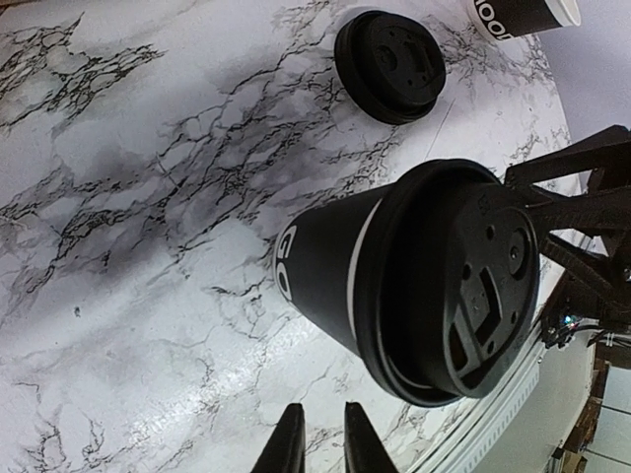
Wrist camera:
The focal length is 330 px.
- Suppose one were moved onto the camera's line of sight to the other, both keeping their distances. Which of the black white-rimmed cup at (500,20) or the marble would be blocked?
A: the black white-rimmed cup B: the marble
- A
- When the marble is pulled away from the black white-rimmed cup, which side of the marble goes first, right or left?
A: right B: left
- B
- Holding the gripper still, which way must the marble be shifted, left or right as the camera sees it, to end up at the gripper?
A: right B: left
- A
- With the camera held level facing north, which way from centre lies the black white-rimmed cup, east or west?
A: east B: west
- A
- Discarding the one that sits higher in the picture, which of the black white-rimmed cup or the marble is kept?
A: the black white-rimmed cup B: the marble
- B
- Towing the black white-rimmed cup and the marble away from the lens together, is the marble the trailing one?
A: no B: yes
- B
